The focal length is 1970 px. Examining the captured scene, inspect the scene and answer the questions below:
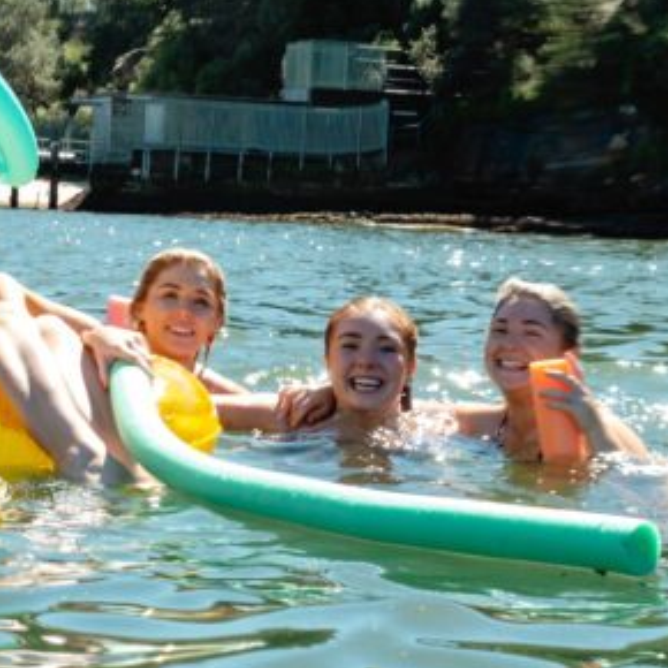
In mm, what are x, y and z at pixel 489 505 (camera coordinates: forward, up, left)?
(4925, -425, -384)

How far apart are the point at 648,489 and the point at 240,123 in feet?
142

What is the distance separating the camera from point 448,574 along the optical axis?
4873 mm

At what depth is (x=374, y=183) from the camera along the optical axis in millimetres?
46700

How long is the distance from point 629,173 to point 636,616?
116 ft

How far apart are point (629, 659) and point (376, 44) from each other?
45.4 meters

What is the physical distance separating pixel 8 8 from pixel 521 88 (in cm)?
4442

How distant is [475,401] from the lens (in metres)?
9.92

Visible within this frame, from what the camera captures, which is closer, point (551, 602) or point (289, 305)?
point (551, 602)

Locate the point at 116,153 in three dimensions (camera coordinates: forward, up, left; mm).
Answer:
(50386, 4662, 5598)

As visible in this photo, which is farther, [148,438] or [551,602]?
[148,438]

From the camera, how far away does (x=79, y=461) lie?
19.5ft

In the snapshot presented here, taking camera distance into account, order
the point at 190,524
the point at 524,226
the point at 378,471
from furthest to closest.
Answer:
1. the point at 524,226
2. the point at 378,471
3. the point at 190,524

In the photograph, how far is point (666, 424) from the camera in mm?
8888

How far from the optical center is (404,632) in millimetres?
4180

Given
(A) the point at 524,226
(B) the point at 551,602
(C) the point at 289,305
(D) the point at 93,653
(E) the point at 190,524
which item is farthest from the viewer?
(A) the point at 524,226

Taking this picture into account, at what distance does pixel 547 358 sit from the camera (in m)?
6.87

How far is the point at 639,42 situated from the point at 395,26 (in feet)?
104

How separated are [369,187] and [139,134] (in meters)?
7.12

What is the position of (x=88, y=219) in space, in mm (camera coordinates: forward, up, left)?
(42387, 2476, 5313)

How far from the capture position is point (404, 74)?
159 feet

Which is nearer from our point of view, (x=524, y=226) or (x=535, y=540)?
(x=535, y=540)

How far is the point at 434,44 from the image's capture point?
153ft
